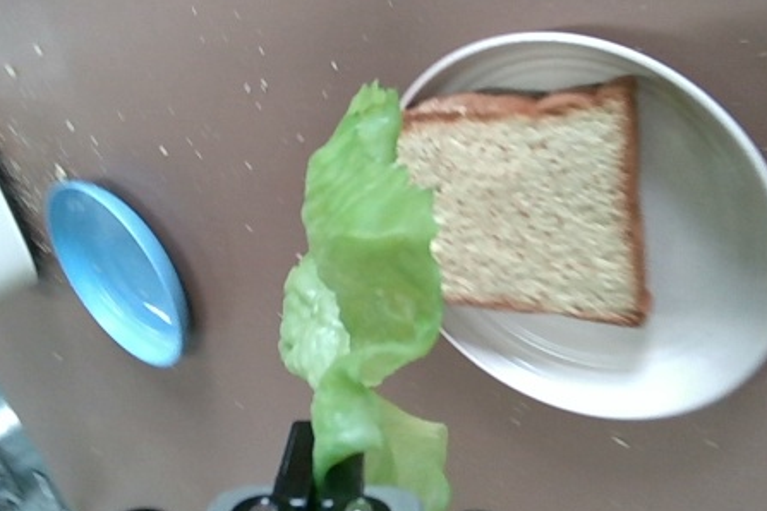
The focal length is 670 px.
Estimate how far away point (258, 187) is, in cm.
47.0
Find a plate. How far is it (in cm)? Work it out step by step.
Location: (120, 273)
Opposite edges: (61, 182), (178, 358)
Apparent size = sqrt((178 - 61)**2 + (358 - 182)**2) = 211 px
Actual size ~ 19.2 cm
Distance from the camera = focal length * actual size / apparent size = 670 * 19.2 / 211 = 61.0 cm
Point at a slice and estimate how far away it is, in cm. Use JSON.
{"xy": [532, 175], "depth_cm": 29.5}
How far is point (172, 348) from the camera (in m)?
0.615
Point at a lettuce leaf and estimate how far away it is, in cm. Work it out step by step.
Location: (361, 295)
Opposite edges: (284, 307), (441, 302)
Apparent size = sqrt((441 - 284)**2 + (307 - 302)**2) = 157 px
Actual size ~ 3.9 cm
Distance from the camera = focal length * actual size / apparent size = 670 * 3.9 / 157 = 16.6 cm
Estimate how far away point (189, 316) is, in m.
0.626
